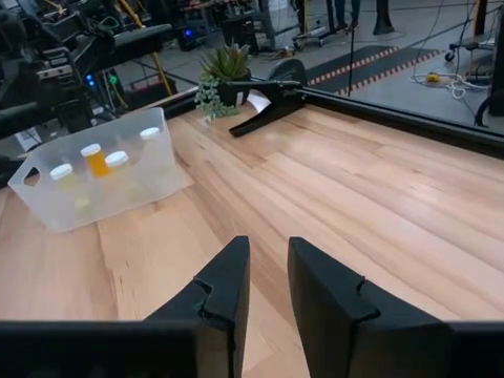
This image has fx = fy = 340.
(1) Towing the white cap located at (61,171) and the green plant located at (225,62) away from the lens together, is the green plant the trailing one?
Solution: no
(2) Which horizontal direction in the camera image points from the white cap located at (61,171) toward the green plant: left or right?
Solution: right
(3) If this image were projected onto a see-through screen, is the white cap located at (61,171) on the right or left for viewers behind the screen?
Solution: right
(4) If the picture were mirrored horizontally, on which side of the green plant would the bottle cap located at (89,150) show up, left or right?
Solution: right
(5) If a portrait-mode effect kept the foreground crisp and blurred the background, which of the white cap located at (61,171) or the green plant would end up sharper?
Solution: the white cap
